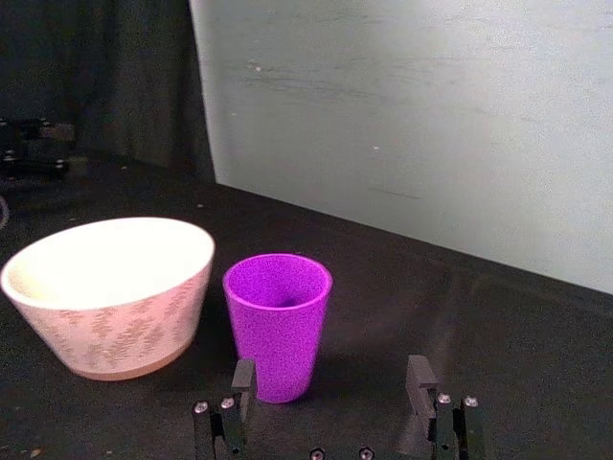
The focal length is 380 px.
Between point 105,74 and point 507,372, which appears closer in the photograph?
point 507,372

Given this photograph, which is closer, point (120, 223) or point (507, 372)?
point (507, 372)

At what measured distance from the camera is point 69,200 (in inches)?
22.42

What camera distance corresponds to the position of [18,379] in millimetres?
260

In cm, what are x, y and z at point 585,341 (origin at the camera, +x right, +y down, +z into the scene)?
(23.9, 9.5, 31.9)

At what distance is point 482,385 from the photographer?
0.276 m

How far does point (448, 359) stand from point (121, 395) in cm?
24.3

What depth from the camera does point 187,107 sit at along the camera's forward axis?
3.013 ft

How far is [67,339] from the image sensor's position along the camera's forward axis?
0.731ft

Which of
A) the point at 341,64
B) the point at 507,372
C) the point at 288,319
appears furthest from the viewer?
the point at 341,64

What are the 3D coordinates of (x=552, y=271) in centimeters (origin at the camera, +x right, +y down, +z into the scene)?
(44.5, 7.4, 67.6)

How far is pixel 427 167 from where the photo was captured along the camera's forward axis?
738 millimetres

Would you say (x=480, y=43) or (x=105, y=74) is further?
(x=105, y=74)

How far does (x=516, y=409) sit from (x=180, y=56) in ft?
3.050

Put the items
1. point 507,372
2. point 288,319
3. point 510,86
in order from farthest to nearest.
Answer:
point 510,86 > point 507,372 > point 288,319

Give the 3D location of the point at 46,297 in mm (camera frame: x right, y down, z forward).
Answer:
(-187, 48, 269)

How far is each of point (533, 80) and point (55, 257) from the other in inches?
27.06

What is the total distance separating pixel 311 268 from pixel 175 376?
0.126 metres

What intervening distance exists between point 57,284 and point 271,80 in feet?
2.348

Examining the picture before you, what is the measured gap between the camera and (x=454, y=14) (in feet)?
2.058

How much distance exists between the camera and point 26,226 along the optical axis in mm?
488

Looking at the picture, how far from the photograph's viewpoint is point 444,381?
27.8 cm

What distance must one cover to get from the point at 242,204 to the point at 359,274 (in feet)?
0.775
